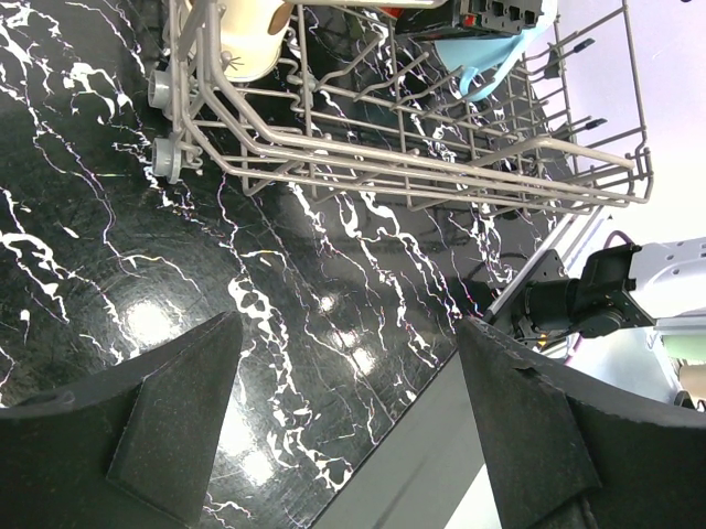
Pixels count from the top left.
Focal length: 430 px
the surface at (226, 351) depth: 0.132 m.
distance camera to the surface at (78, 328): 0.282 m.
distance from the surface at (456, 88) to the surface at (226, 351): 0.516 m.
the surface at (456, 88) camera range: 0.547 m.
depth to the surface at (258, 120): 0.205 m.
